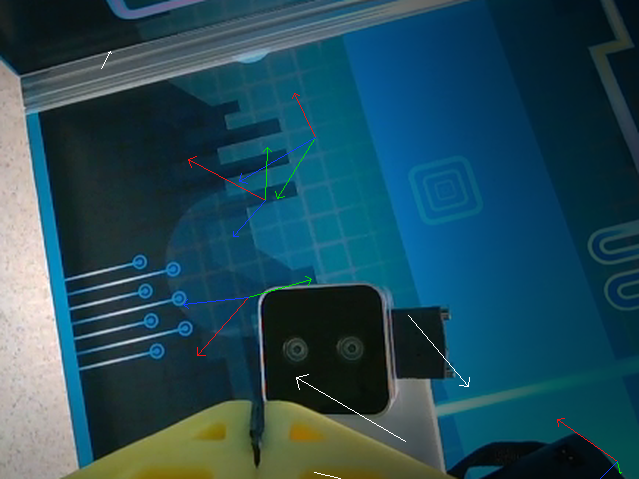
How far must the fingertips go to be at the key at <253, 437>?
18 mm

